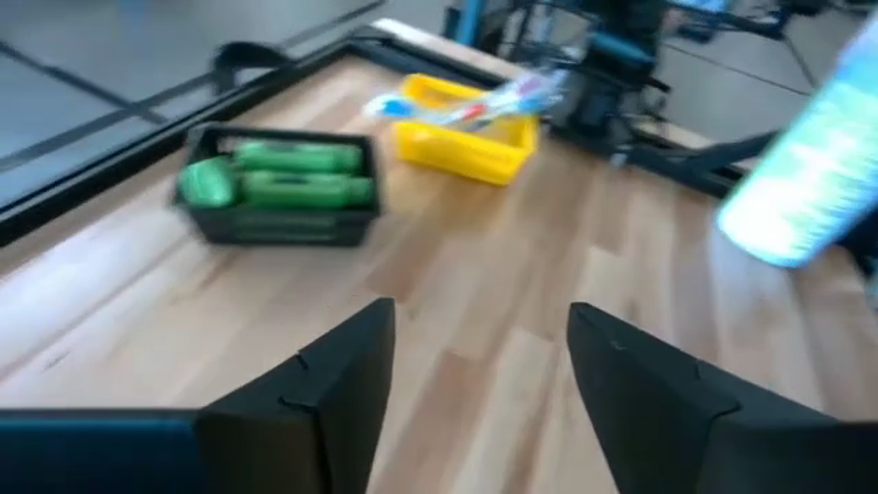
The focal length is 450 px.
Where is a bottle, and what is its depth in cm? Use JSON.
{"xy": [279, 191], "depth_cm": 35.3}
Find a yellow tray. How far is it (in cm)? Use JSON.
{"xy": [486, 155], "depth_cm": 46.9}
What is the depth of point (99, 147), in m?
1.670
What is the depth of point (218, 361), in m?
0.294
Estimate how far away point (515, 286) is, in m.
0.399
